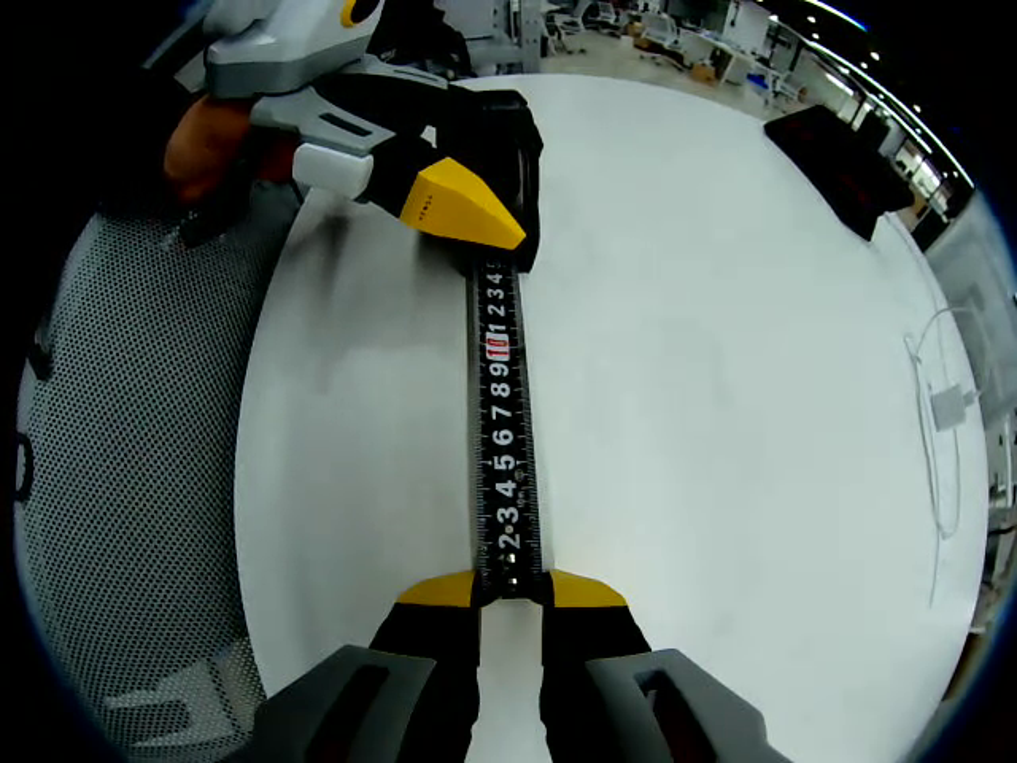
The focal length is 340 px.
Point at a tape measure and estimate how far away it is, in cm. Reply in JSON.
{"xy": [510, 565], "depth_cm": 10.8}
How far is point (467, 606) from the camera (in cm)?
7.7
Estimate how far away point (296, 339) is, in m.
0.166
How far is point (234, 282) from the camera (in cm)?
17.2
